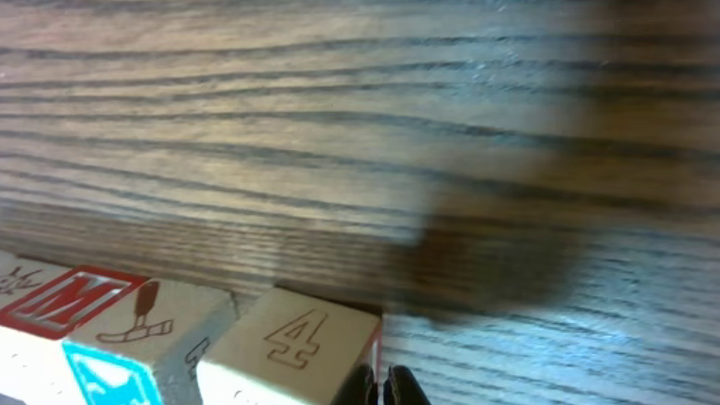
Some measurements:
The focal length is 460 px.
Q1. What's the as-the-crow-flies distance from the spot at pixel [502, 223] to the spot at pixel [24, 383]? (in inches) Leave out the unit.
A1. 5.4

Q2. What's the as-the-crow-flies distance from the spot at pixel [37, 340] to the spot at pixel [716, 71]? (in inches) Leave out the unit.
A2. 6.0

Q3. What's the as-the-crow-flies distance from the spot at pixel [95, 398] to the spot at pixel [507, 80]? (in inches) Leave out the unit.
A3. 4.8

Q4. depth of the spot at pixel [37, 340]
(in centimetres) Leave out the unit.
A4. 11.7

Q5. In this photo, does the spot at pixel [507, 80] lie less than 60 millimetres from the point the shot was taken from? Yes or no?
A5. no

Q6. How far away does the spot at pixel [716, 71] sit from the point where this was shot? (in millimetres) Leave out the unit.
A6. 66

